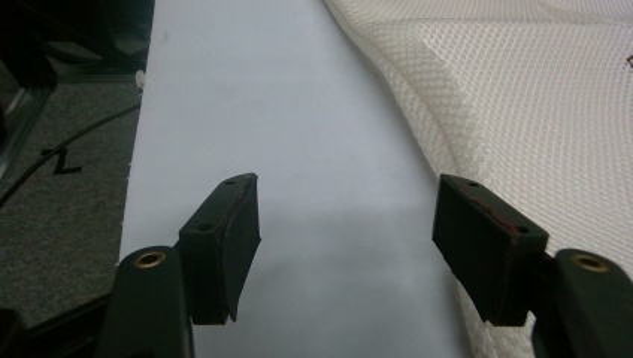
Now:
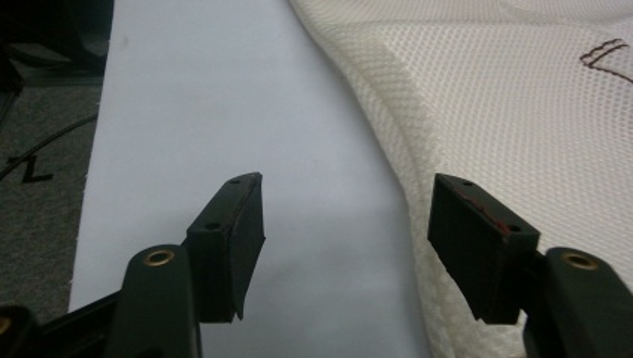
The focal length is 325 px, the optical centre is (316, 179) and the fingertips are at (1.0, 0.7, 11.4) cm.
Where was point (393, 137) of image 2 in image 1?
[432, 135]
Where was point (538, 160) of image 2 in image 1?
[581, 163]
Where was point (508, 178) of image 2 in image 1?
[550, 180]
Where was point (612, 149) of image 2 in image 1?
out of view
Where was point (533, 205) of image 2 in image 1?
[577, 209]
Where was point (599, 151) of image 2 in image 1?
out of view
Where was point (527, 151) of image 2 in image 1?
[570, 154]
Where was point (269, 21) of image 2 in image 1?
[304, 19]
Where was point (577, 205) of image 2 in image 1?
[624, 210]
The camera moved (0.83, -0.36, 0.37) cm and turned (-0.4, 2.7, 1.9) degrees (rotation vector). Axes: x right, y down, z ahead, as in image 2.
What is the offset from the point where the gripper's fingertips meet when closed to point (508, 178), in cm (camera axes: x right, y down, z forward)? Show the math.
In image 1: (550, 180)
Lens distortion: small, but there's too little parallax to triangulate reliably
Depth by eye ≈ 17.9 cm
Right of the camera = (x - centre x) * depth / focal length = (508 - 316) * 17.9 / 325 = 10.6 cm
Down from the camera = (y - centre y) * depth / focal length = (178 - 179) * 17.9 / 325 = -0.1 cm
From the fingertips = (right, down, depth) - fingertips = (10.6, -0.1, 17.9) - (1.0, 0.7, 11.4) = (9.6, -0.8, 6.5) cm
Would the fingertips close on that exact spot? no
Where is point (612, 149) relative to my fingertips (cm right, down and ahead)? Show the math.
In image 1: out of view, so can't triangulate
Depth by eye ≈ 19.4 cm
Right of the camera ≈ 17.9 cm
Down from the camera ≈ -1.8 cm
From the fingertips = (right, down, depth) - fingertips = (17.9, -1.8, 19.4) - (1.0, 0.7, 11.4) = (16.9, -2.5, 8.0) cm
Would the fingertips close on that exact spot? no
